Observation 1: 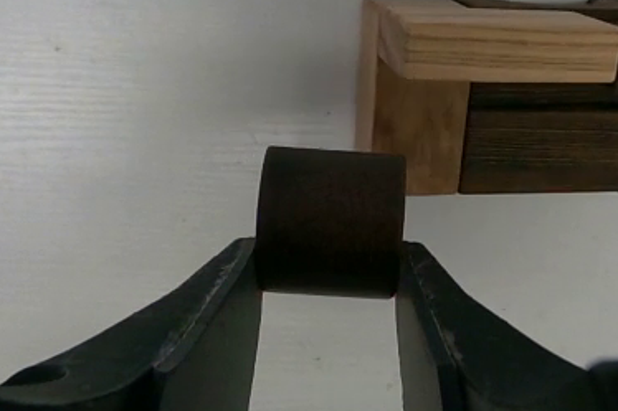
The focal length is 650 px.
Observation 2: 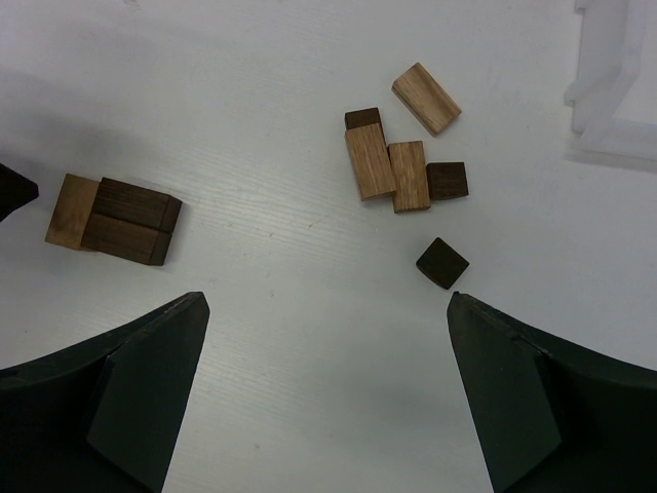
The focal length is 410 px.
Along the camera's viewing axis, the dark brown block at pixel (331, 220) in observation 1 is 13.7 cm out.
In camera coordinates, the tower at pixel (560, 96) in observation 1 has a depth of 20.3 cm.
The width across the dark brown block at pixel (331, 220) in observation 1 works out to 3.1 cm.
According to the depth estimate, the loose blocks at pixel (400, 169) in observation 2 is 34.6 cm from the camera.
